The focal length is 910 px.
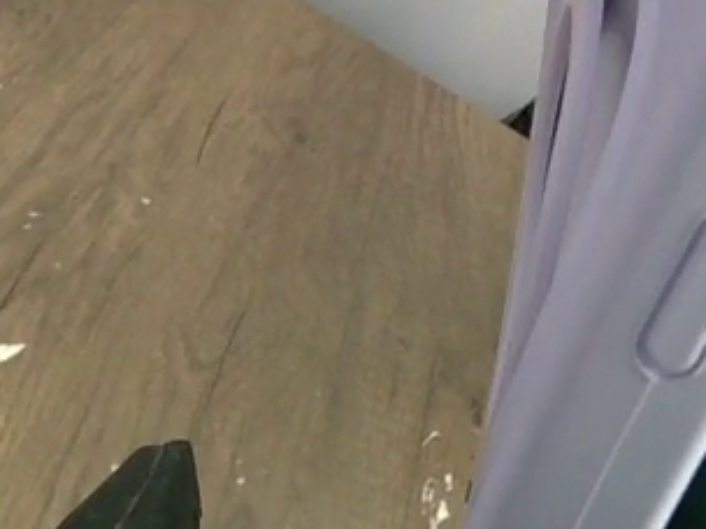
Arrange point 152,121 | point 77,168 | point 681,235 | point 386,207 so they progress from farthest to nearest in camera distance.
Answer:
point 386,207, point 152,121, point 77,168, point 681,235

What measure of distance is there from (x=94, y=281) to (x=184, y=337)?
0.168 ft

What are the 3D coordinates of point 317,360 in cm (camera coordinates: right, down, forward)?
(-1.9, 5.0, 48.8)

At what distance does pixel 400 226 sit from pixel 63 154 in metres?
0.221

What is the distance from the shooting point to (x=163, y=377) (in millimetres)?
431

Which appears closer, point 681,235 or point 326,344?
point 681,235

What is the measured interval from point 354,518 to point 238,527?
0.061 metres

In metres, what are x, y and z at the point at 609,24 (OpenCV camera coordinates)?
(0.025, -0.023, 0.087)

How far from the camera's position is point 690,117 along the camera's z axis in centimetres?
5.6

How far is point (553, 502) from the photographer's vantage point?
2.58 inches

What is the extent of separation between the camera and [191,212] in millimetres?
504

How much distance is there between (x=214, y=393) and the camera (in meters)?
0.441

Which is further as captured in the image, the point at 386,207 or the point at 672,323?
the point at 386,207

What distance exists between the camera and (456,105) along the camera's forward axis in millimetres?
731

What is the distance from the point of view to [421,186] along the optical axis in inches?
25.00

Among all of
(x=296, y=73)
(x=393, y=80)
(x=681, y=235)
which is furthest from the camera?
(x=393, y=80)

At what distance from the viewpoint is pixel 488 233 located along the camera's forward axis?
645 millimetres

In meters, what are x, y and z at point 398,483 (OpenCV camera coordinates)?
(0.023, 0.108, 0.469)

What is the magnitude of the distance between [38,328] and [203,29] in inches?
10.94

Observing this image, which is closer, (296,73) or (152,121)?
(152,121)

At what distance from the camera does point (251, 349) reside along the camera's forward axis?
469 millimetres

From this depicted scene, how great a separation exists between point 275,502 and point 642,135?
1.264 feet
